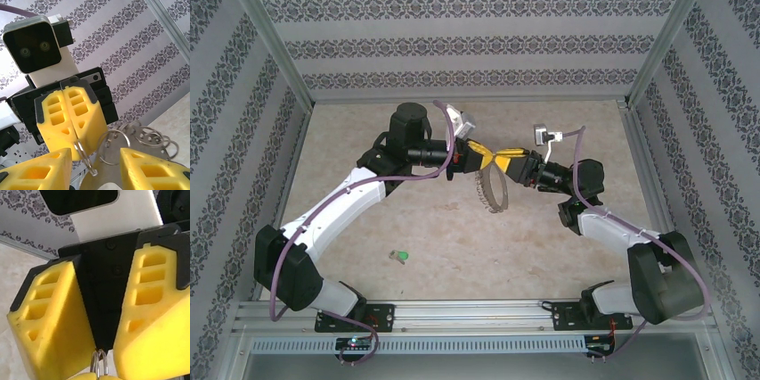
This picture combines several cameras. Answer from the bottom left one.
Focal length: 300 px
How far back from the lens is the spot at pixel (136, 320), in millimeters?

Maybe 103 mm.

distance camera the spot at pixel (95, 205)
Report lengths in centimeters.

About 15.6 cm from the camera.

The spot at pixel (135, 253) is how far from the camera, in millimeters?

Depth: 136 mm.

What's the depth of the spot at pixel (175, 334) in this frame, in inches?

About 4.1 in from the camera.

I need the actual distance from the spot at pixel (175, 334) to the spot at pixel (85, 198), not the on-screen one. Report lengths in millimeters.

roughly 87 mm

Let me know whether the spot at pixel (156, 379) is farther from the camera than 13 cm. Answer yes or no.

no

